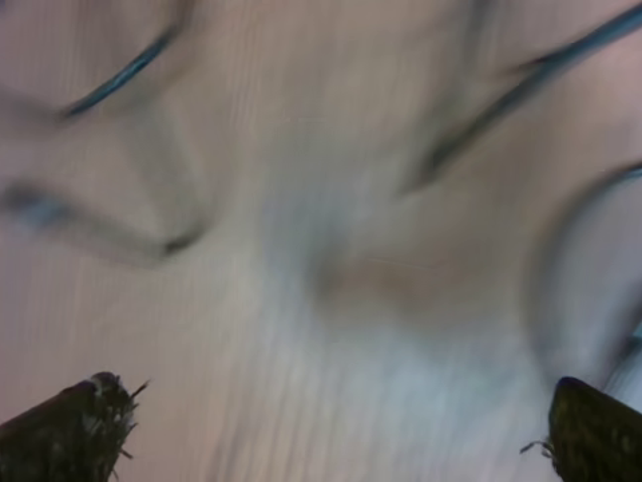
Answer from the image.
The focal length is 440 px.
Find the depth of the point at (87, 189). Around 22.8 cm.
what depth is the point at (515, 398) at Around 18.7 cm.
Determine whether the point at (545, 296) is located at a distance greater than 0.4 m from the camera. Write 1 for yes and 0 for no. 0
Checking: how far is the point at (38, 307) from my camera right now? Around 23.9 cm.
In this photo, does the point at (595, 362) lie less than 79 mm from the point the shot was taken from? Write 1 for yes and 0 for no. 0
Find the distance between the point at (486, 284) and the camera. Around 18.7 cm.
